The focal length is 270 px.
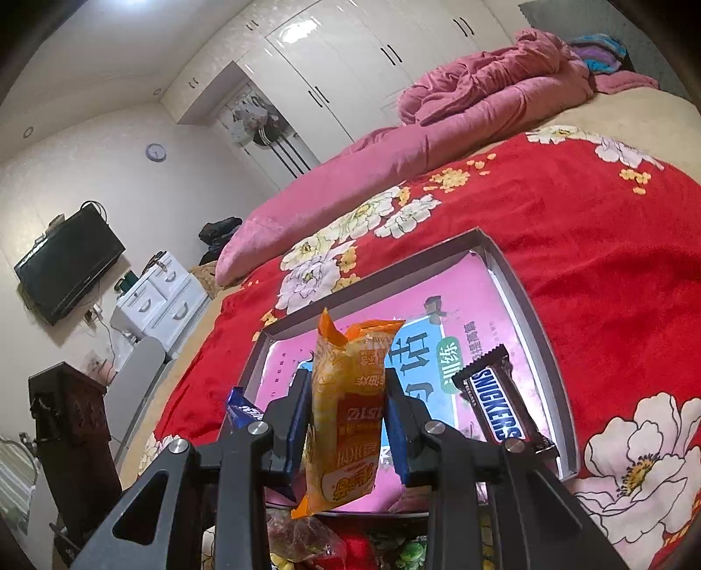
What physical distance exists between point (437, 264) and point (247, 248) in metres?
0.637

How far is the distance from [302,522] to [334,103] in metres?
2.749

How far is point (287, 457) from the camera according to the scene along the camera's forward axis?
0.071 metres

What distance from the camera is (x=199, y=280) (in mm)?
1634

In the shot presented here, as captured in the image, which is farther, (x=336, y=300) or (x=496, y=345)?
(x=336, y=300)

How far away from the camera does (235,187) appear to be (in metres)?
2.684

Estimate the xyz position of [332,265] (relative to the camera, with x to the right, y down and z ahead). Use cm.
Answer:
(-2.3, -6.2, 40.3)

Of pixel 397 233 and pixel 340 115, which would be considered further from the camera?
pixel 340 115

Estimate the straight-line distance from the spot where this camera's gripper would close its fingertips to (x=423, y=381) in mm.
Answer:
88

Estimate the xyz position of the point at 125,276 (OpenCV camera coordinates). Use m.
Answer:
(-1.374, -0.193, 1.242)

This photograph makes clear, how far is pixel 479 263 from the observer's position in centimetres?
22.7

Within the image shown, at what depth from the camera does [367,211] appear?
49.2cm

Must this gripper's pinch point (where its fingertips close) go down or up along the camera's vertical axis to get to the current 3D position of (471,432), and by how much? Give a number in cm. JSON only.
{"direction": "down", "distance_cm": 4.2}

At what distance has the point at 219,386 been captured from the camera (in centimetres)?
37.8

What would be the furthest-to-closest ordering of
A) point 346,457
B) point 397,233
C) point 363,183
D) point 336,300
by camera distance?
1. point 363,183
2. point 397,233
3. point 336,300
4. point 346,457

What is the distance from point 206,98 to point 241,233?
9.077 ft

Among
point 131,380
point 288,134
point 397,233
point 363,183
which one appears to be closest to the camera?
point 397,233

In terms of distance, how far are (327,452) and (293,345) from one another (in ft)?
0.818

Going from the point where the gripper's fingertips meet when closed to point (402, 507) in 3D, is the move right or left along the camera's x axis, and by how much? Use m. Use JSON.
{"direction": "right", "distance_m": 0.031}

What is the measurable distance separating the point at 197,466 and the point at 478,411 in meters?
0.144

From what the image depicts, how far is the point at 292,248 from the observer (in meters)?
0.621

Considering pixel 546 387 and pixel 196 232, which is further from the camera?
pixel 196 232

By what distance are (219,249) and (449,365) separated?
225.6 centimetres

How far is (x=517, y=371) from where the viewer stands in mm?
148

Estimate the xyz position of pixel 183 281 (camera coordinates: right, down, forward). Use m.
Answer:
(-1.066, -0.168, 1.510)

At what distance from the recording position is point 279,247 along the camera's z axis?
680 millimetres

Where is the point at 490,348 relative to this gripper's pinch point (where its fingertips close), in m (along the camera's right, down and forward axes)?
(0.103, -0.006, 0.046)
